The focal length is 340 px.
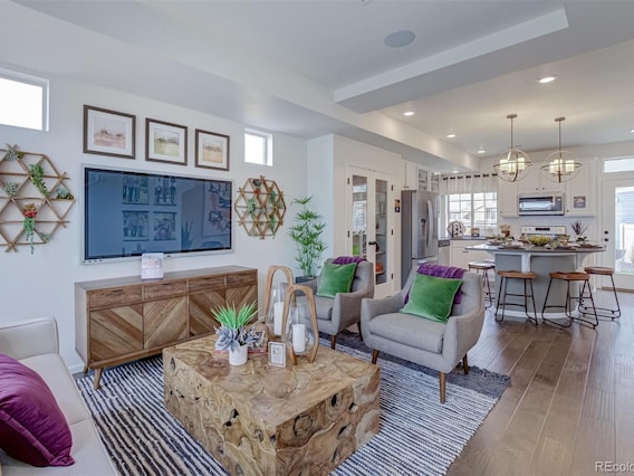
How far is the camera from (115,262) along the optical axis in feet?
10.1

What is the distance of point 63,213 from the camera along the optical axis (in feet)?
9.21

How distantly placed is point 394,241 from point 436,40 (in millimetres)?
3500

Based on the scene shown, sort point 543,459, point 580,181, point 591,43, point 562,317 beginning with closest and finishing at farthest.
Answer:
point 543,459, point 591,43, point 562,317, point 580,181

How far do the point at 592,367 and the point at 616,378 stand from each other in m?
0.22

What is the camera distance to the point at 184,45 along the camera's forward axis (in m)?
2.60

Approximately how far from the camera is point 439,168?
290 inches

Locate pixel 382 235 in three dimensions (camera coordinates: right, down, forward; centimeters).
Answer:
(106, -5, 556)

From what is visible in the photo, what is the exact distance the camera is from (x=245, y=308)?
2.14 metres

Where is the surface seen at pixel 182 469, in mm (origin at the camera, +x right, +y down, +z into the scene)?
(-694, 1193, 1735)

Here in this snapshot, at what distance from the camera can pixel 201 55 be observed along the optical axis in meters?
2.70

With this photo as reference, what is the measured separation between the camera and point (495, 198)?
25.1 ft

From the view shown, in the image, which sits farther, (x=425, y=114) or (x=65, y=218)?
(x=425, y=114)

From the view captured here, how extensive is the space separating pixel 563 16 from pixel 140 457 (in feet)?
12.6

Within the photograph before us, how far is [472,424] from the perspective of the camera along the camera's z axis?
2.15 meters

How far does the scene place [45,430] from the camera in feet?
3.61

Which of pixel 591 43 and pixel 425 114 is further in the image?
pixel 425 114

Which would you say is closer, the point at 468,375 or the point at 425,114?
the point at 468,375

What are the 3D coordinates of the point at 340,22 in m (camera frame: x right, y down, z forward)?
(0.18, -1.65, 2.60)

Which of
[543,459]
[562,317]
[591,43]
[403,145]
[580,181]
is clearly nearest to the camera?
[543,459]

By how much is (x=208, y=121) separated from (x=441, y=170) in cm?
559

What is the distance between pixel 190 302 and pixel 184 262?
0.65 m

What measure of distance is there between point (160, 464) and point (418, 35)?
3.41 meters
